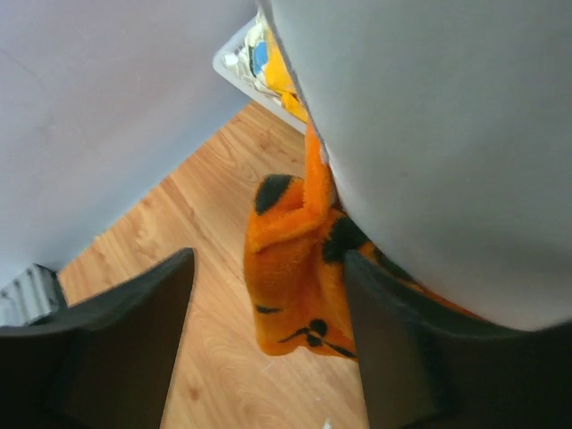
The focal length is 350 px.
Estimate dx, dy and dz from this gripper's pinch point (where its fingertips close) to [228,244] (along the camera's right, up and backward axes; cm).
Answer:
(-7.7, -3.0, -38.0)

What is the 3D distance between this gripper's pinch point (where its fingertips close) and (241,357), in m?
0.343

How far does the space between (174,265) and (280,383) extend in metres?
0.350

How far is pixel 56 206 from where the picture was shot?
1.991 feet

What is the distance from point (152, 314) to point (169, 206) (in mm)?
532

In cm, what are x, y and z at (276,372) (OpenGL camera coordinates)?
(-0.8, -19.5, -42.2)

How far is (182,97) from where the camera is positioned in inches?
24.66

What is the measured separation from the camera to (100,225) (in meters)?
0.686

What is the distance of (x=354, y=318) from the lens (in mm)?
125

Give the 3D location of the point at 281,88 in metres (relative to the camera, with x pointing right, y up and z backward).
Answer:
(-0.003, 0.180, -0.502)

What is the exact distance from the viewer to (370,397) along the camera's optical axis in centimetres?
10.3

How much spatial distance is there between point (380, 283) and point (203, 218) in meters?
0.491

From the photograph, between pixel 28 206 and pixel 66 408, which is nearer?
pixel 66 408

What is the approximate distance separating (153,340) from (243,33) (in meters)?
0.588

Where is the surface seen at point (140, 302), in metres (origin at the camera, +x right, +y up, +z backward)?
(-0.038, -0.024, -0.091)

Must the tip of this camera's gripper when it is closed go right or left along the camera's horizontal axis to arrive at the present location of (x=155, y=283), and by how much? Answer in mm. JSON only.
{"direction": "left", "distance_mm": 31}

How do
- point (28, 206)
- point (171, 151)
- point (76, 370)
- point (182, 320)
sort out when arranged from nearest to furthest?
point (76, 370) < point (182, 320) < point (28, 206) < point (171, 151)

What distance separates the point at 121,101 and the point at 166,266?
538 millimetres

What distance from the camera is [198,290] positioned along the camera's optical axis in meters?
0.510

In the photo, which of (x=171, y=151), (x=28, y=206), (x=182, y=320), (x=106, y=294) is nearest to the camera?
(x=106, y=294)

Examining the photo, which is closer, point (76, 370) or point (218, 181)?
point (76, 370)

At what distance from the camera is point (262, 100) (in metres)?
0.502

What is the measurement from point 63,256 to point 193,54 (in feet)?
1.505

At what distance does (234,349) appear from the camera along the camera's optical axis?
45.2cm

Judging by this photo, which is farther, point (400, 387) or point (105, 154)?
point (105, 154)

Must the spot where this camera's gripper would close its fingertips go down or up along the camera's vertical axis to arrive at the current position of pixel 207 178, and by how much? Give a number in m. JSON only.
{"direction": "up", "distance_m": 0.078}

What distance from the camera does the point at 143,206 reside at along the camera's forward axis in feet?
2.051
